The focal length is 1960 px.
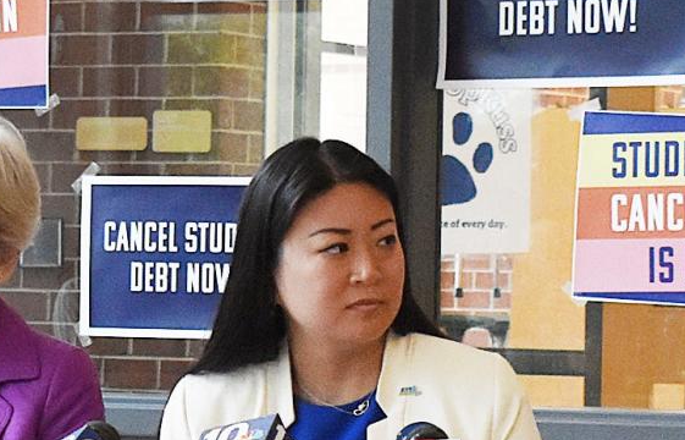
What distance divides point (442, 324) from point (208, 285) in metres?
0.54

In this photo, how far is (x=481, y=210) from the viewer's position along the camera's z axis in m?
4.19

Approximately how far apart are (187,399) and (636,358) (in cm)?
131

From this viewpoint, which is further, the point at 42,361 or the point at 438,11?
the point at 438,11

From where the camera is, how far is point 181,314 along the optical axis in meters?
4.40

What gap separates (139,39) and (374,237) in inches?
61.7

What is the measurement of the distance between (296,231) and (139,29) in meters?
1.52

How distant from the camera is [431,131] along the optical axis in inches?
167

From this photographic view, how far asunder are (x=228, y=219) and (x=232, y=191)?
0.06 metres

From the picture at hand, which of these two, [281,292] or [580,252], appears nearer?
[281,292]

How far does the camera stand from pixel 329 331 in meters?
3.00

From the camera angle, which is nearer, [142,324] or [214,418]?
[214,418]

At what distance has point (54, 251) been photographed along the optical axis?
177 inches

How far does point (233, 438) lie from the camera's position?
2372 millimetres

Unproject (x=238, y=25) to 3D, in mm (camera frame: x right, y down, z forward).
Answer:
(-231, -433, 4403)

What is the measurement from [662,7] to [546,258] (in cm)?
57

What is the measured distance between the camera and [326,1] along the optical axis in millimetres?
4340

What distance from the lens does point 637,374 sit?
4055 millimetres

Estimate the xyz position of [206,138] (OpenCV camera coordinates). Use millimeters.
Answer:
(-302, -180, 4400)

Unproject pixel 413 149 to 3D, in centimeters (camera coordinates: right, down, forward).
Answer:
(15, -15, 423)

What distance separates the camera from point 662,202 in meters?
4.02
